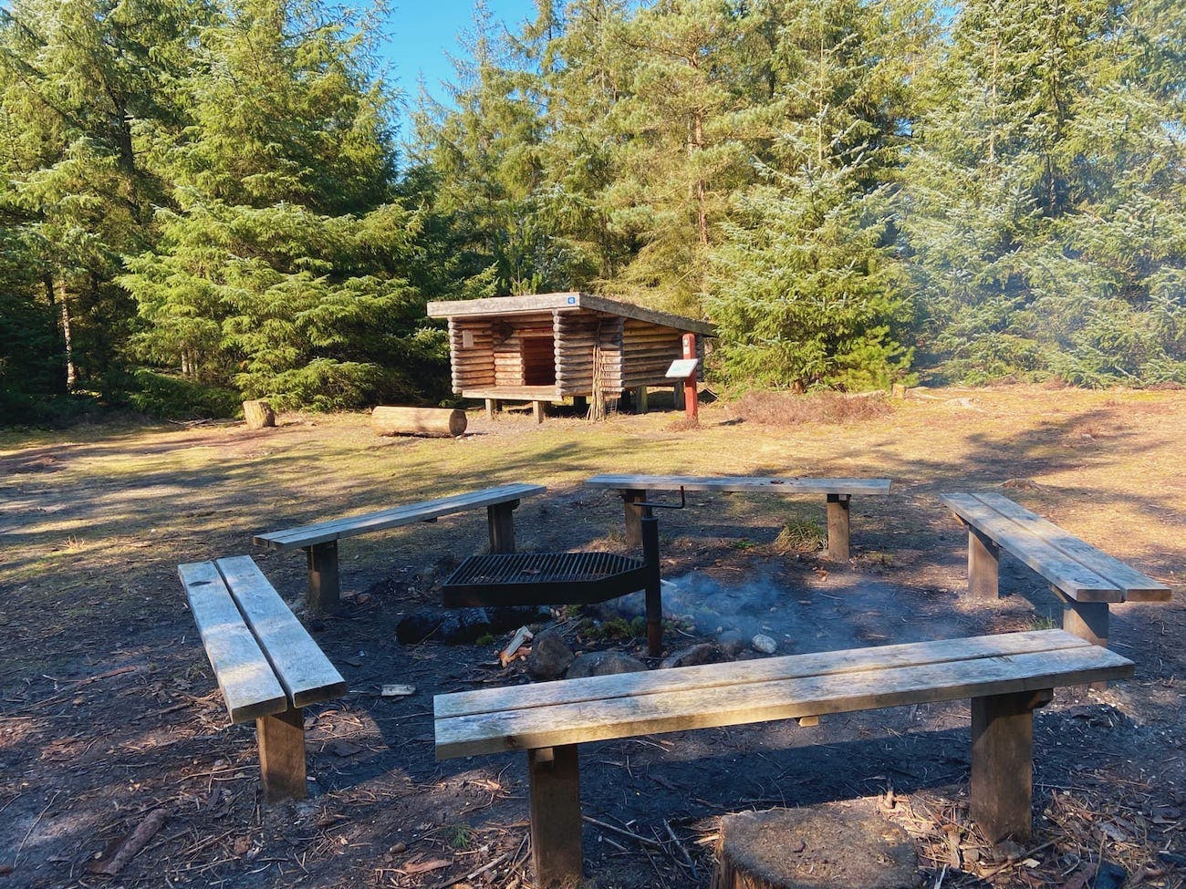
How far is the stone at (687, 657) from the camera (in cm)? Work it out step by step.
Edges: (661, 661), (723, 651)
True size: about 31.1 cm
Size in the image = sqrt((723 - 661)^2 + (661 - 651)^2) = 63 px
Focal length: about 800 px
Depth = focal length * true size / size in the image = 800 * 31.1 / 63 = 394.9 cm
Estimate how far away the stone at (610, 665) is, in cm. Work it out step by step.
Edges: (564, 675), (647, 668)
True size: about 40.0 cm
Size in the image = sqrt((647 - 564)^2 + (675 - 668)^2) = 83 px
Depth = focal length * true size / size in the image = 800 * 40.0 / 83 = 385.5 cm
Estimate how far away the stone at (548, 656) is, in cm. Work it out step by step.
Edges: (550, 630), (550, 681)
True size: about 25.2 cm
Size in the image = 681 - 630 = 51 px
Depth = focal length * true size / size in the image = 800 * 25.2 / 51 = 395.3 cm
